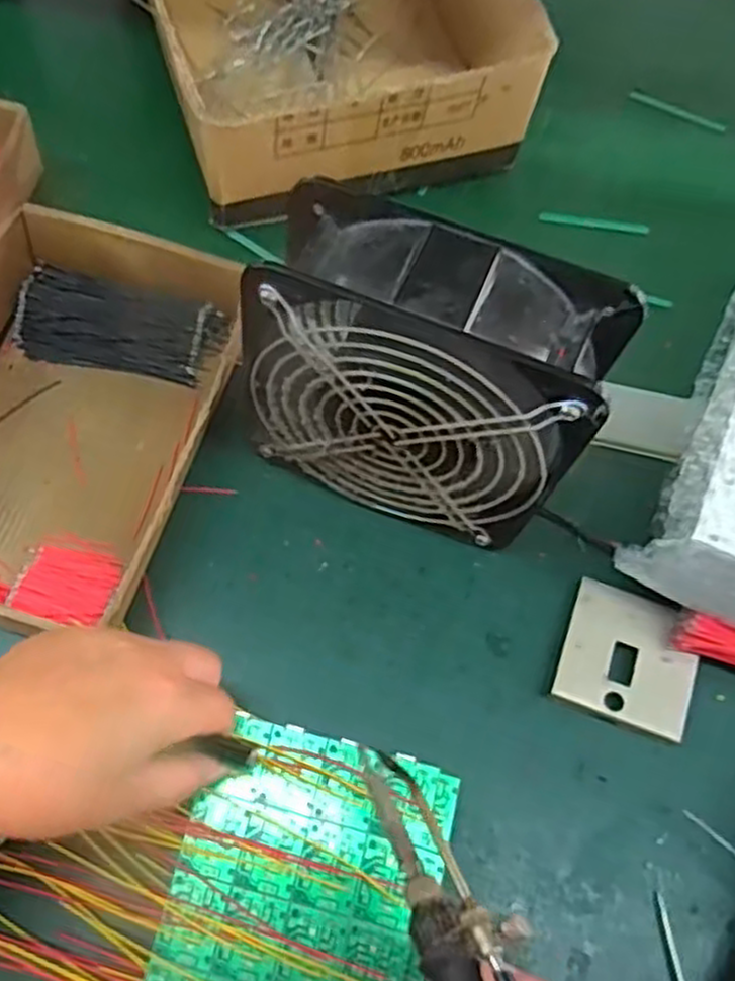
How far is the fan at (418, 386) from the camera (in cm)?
35.5
